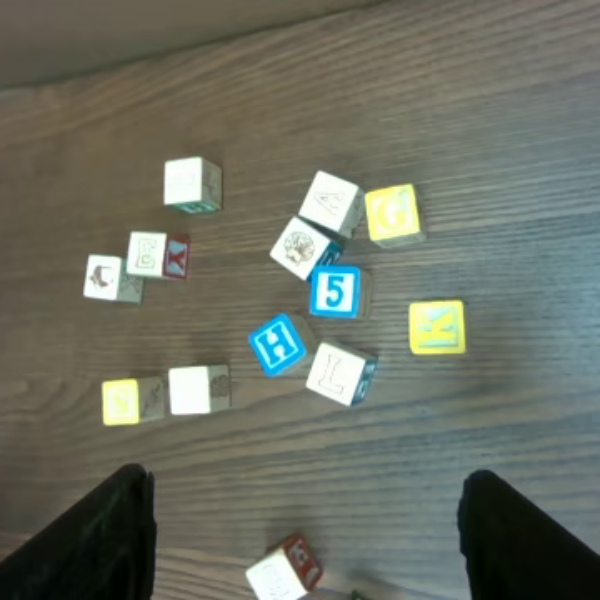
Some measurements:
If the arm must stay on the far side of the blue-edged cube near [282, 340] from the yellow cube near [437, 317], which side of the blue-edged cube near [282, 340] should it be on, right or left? left
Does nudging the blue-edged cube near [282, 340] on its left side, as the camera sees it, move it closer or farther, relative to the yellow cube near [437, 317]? closer
